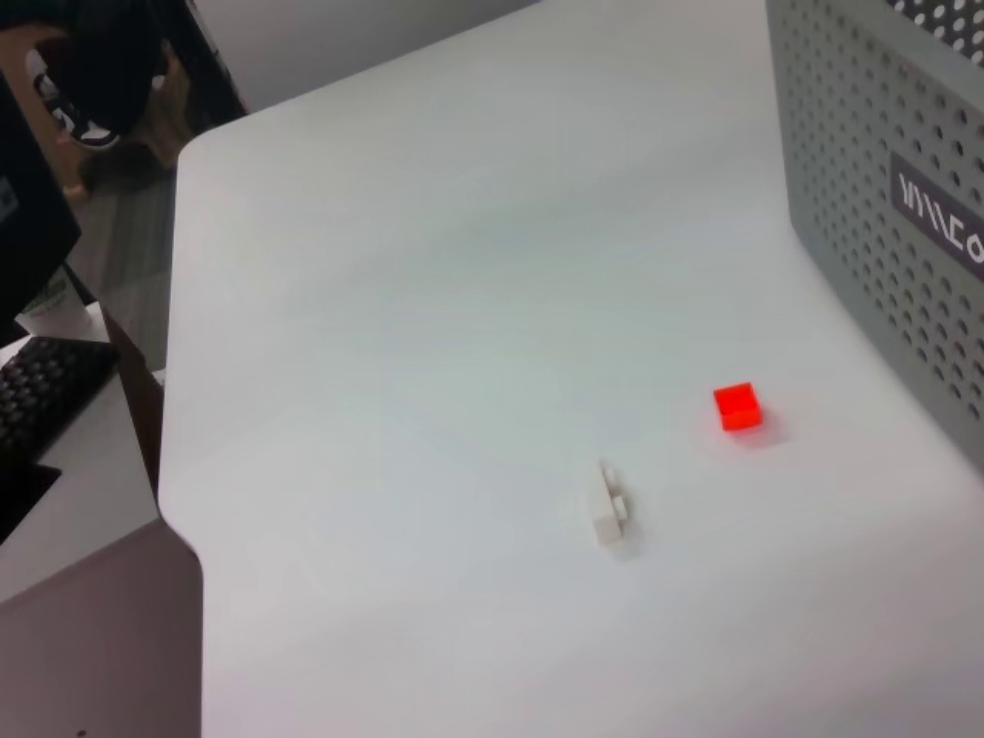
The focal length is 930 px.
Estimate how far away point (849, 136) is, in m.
0.335
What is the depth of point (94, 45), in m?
2.324
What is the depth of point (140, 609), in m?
0.784
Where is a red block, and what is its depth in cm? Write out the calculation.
Position in the image: (740, 408)
Edge pixels: (733, 386), (744, 427)
Size in pixels = √((744 - 733)² + (427 - 386)²) = 42 px
Physical size ≈ 1.8 cm
Distance = focal length · physical size / size in pixels = 930 · 1.8 / 42 = 39.9 cm
